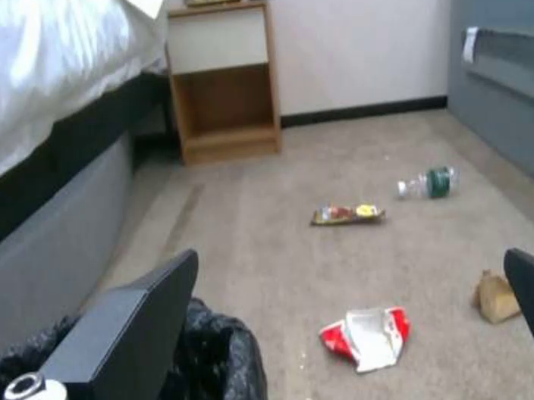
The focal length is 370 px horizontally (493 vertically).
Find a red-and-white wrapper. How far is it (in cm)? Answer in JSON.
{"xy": [367, 337], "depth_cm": 65.2}
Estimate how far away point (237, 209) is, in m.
1.170
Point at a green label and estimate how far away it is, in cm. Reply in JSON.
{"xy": [433, 184], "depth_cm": 108.8}
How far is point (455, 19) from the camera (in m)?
1.616
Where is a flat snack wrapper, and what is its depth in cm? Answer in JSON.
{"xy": [349, 214], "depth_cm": 103.6}
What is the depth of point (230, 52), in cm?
139.1
